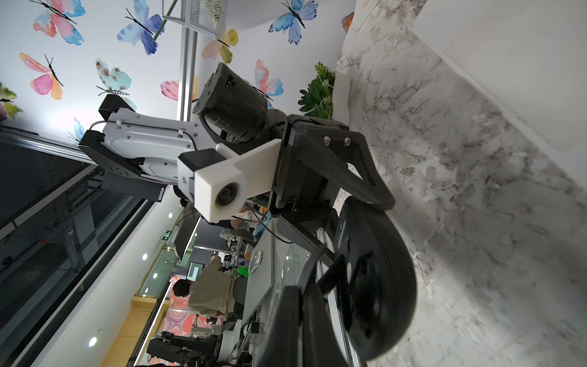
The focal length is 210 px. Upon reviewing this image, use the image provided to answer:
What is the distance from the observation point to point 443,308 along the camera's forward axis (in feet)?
0.482

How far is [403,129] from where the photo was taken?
0.233 m

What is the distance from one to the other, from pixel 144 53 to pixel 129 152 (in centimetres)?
44.4

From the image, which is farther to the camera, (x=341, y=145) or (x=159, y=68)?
(x=159, y=68)

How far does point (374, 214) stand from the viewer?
0.120 m

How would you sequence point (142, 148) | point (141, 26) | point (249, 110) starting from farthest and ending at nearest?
point (141, 26) → point (142, 148) → point (249, 110)

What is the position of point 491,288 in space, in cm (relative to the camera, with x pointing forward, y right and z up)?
(12.4, 11.9, -6.0)

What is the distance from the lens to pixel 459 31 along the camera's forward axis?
0.600 ft

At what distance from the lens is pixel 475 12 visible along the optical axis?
172mm

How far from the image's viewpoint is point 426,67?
0.221 metres

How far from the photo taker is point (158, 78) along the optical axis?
61.6cm

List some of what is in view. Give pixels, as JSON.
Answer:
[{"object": "seated person", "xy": [206, 289]}]

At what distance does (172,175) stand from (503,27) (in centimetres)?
43.6

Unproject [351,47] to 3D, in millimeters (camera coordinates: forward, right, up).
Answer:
(463, 127, 284)

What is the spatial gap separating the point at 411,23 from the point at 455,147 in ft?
0.638

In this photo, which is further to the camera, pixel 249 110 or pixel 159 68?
pixel 159 68

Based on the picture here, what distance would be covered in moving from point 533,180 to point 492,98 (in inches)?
2.26

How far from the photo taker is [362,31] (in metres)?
0.425
